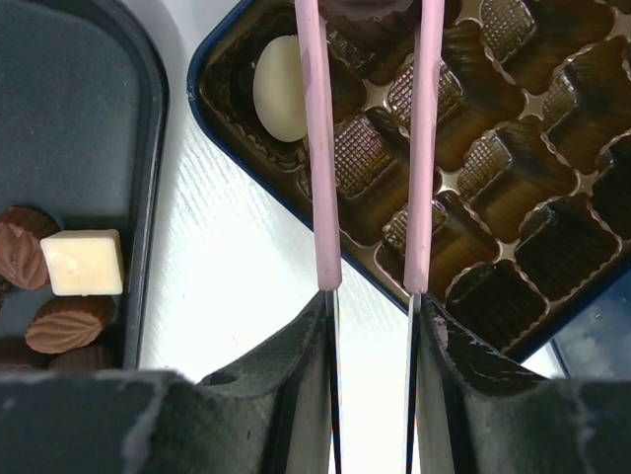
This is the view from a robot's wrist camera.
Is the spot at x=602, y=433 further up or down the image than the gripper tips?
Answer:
Down.
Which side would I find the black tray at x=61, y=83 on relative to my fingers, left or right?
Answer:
Left.
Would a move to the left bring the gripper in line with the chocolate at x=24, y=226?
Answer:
Yes.
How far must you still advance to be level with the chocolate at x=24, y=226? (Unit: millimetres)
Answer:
About 35 mm.
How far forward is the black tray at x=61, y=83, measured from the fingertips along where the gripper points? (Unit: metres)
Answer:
About 0.074 m.
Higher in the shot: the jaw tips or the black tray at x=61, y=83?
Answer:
The black tray at x=61, y=83.
